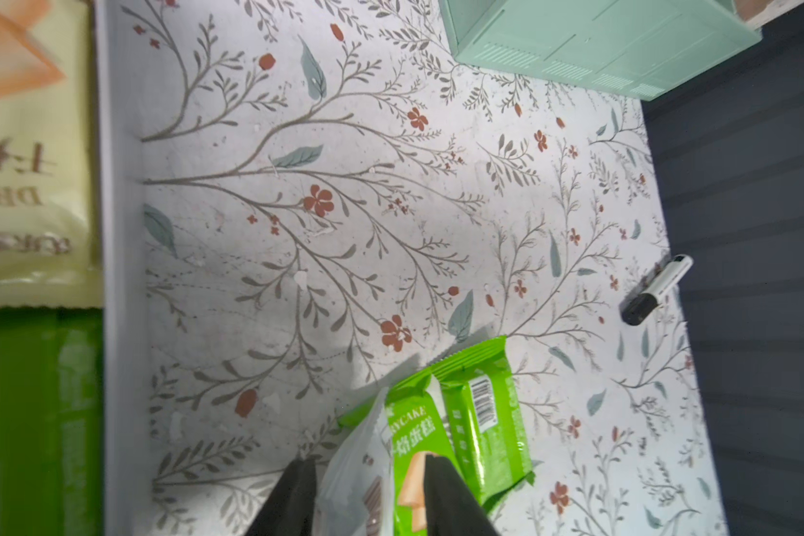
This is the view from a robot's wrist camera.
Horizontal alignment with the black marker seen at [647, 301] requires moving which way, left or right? Right
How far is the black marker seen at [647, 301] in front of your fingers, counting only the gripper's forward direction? Around 192 mm
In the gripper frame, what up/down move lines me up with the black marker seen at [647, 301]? Down 51 mm
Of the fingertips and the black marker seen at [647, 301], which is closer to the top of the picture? The black marker seen at [647, 301]
